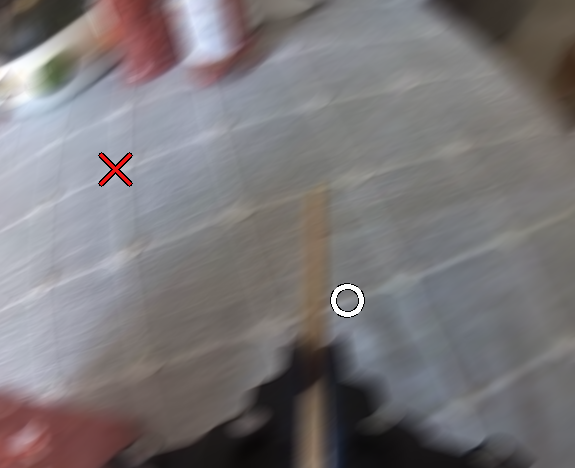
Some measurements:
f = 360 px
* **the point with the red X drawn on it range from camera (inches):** 9.2
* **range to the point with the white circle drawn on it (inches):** 6.8
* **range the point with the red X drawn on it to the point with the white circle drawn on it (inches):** 7.2
